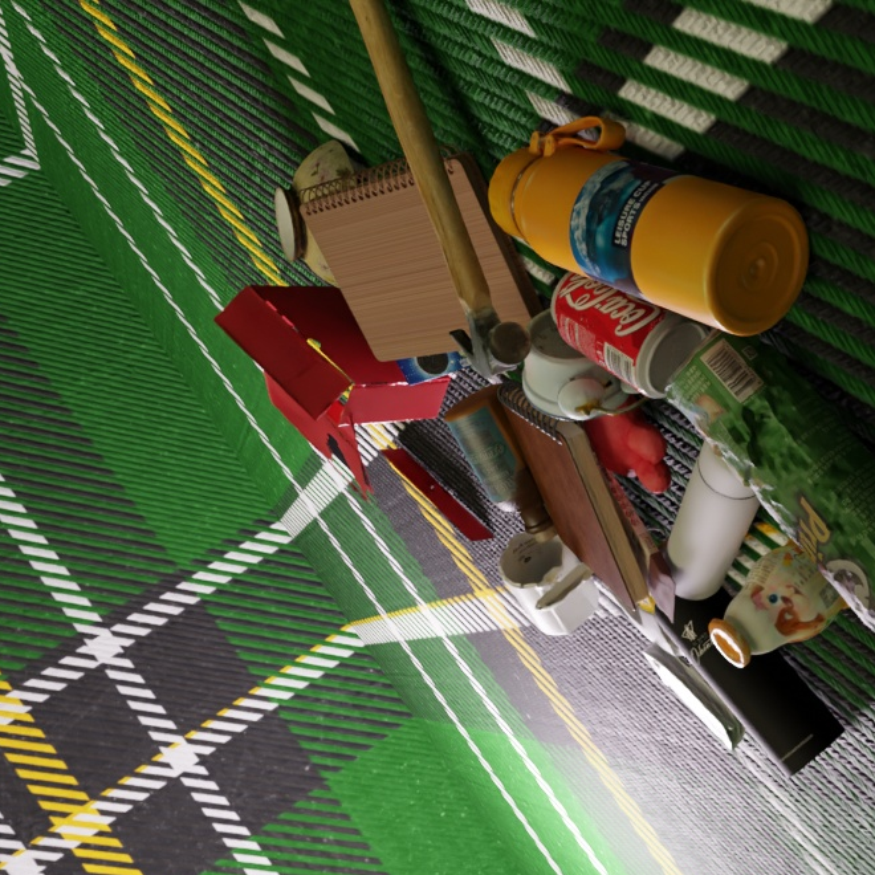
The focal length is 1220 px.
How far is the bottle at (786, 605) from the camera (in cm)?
80.5
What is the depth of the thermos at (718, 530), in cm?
88.1
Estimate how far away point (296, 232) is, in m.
1.140
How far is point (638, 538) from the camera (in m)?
0.979
